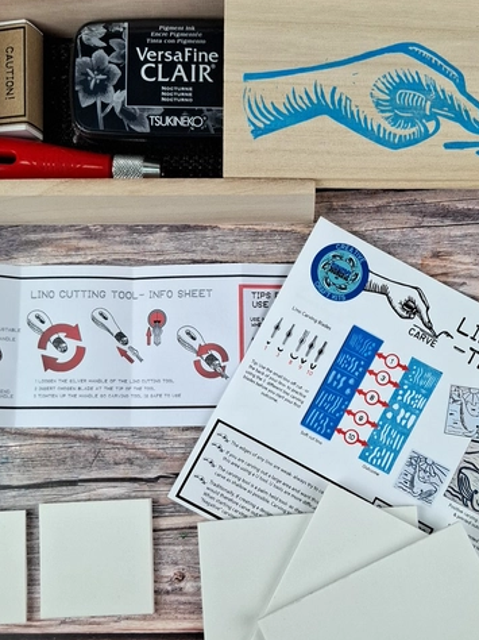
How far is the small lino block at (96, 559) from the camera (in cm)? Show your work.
Opposite edges: (96, 501), (96, 617)
Real size ≈ 5.2 cm
Size in pixels = 617 − 501 = 116 px
Focal length ≈ 790 px
Depth = focal length × real size ÷ size in pixels = 790 × 5.2 ÷ 116 = 35.4 cm
